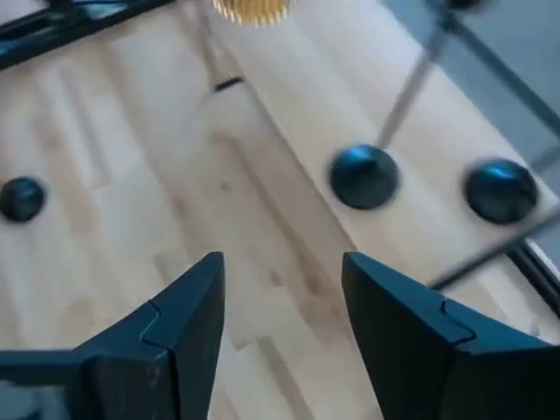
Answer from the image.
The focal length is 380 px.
Which is at less depth: the spot at (35, 46) or the spot at (551, 27)?
Options: the spot at (35, 46) | the spot at (551, 27)
Answer:
the spot at (35, 46)
Which is at less depth: the spot at (247, 83) or the spot at (384, 244)?
Options: the spot at (384, 244) | the spot at (247, 83)
Answer:
the spot at (384, 244)
Which is at less depth: the spot at (547, 109) or the spot at (266, 399)?
Options: the spot at (266, 399) | the spot at (547, 109)
Answer:
the spot at (266, 399)
Can you tell how far the spot at (322, 117) is from the camera?
Options: 25 cm | 10 cm | 40 cm | 16 cm
Answer:
40 cm
